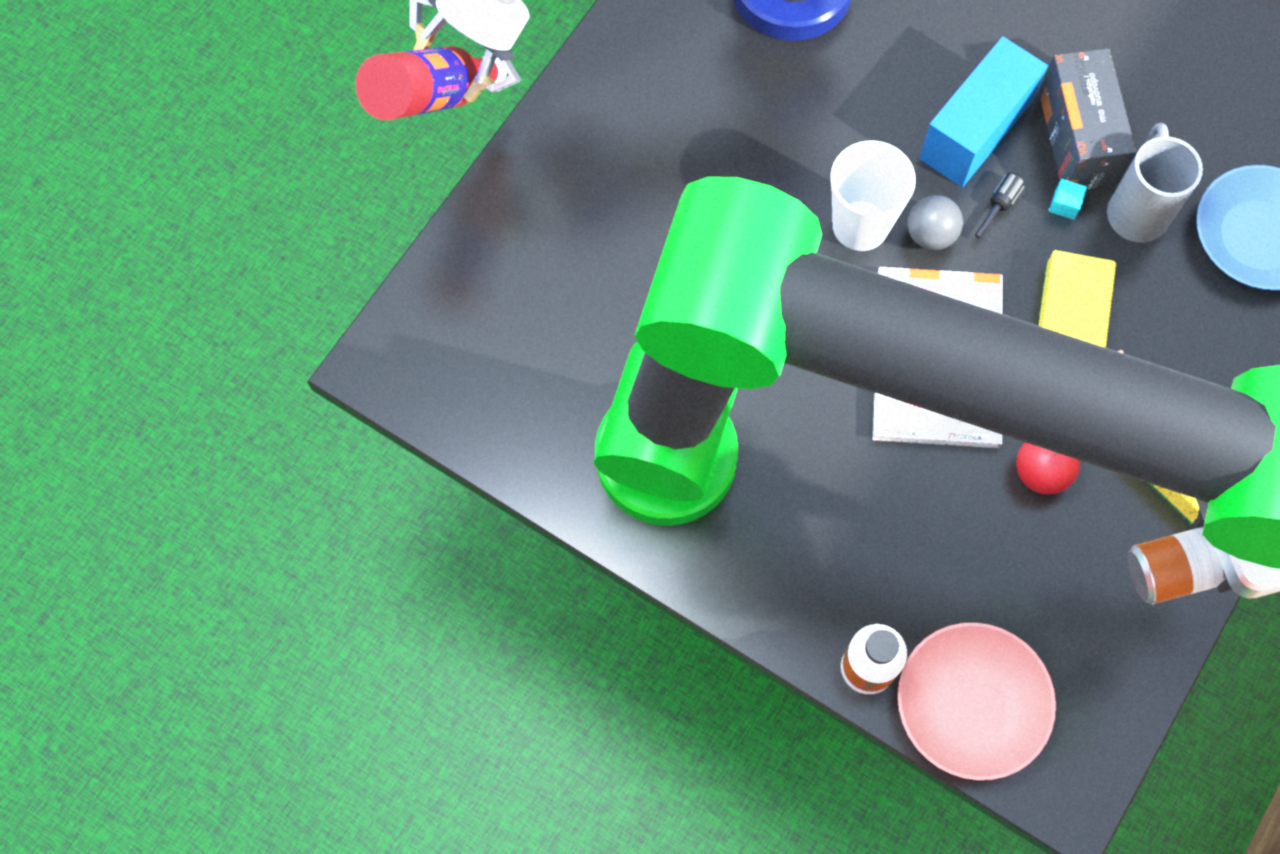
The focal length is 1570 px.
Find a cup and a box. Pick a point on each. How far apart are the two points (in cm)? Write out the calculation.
Cup: at (869, 190), depth ≈ 165.4 cm
Box: at (1087, 119), depth ≈ 162.6 cm
Gap across the image ≈ 23.2 cm
Depth gap = 165.4 − 162.6 = 2.8 cm
Straight-line distance = √(gap across the image² + depth gap²) = √(23.2² + 2.8²) = 23.4 cm
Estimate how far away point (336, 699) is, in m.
2.276
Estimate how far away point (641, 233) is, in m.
1.670
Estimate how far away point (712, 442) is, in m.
1.447
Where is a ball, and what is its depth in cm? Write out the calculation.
Location: (935, 222)
Opposite edges: (908, 222), (962, 222)
Apparent span = 962 − 908 = 54 px
Real span ≈ 5.5 cm
Depth = focal length × real span ÷ apparent span = 1570 × 5.5 ÷ 54 = 159.9 cm
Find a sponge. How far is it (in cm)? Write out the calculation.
Location: (1077, 296)
Opposite edges: (1042, 293), (1110, 302)
Apparent span = √((1110 − 1042)² + (302 − 293)²) = 69 px
Real span ≈ 7.0 cm
Depth = focal length × real span ÷ apparent span = 1570 × 7.0 ÷ 69 = 159.3 cm
